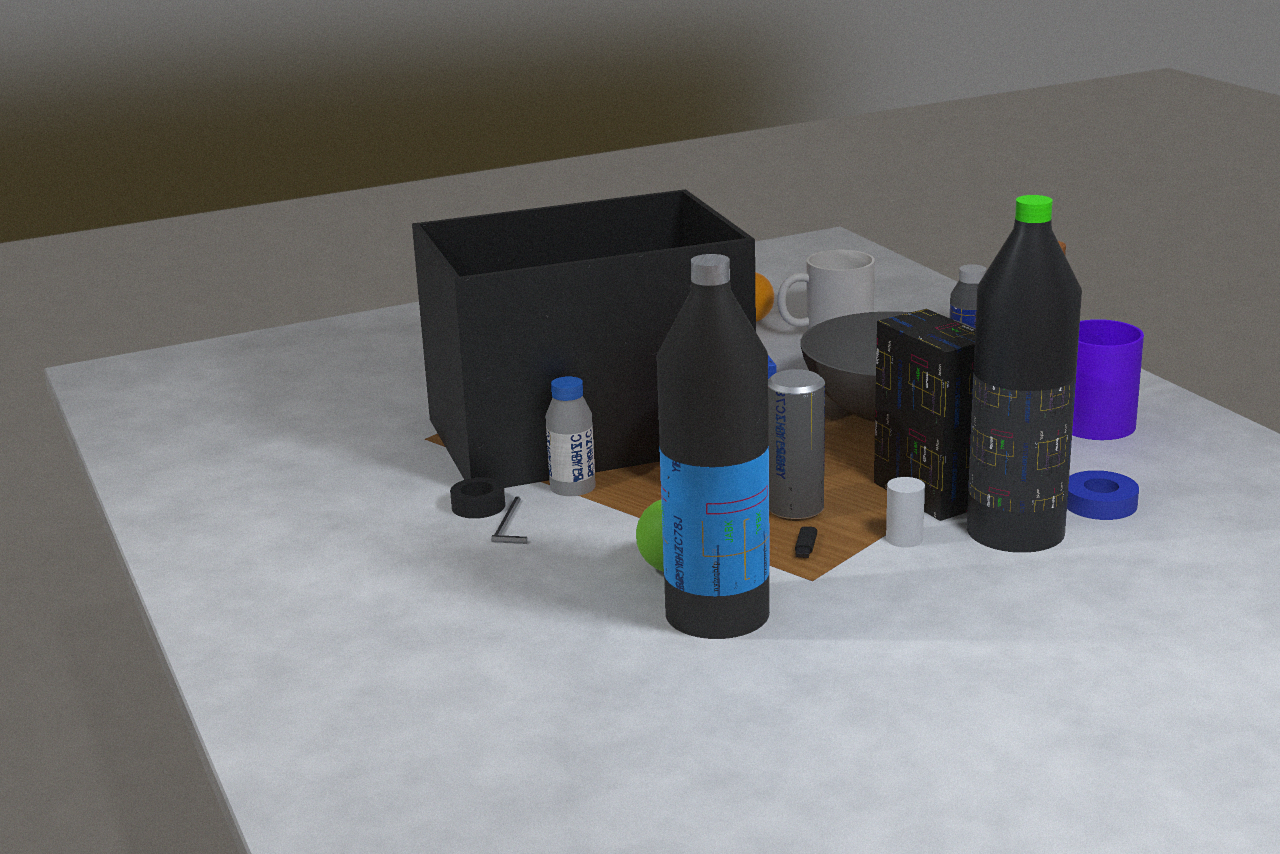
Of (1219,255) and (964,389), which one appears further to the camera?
(1219,255)

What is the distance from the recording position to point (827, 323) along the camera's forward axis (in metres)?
1.88

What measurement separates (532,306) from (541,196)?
175.57 inches

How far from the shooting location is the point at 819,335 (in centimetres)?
187.6

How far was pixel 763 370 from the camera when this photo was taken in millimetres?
1343

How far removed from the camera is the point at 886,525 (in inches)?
61.30

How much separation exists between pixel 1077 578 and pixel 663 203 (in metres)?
0.63

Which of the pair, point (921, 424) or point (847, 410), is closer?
point (921, 424)

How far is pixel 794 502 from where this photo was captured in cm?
159.1

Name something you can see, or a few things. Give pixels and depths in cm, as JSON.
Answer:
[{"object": "hex key", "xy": [503, 524], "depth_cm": 160.5}, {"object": "mug", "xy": [1107, 379], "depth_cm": 172.0}]

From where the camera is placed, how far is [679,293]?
1.68 meters

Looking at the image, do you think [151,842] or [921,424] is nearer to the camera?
[921,424]

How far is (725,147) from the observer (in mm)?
6574

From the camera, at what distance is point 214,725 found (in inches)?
51.88

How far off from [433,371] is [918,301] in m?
0.68

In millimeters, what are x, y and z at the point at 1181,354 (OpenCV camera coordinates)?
(1394, -187, 4425)

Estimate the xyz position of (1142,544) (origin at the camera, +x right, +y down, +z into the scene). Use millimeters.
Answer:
(449, 105, 1536)

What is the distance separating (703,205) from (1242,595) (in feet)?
2.21
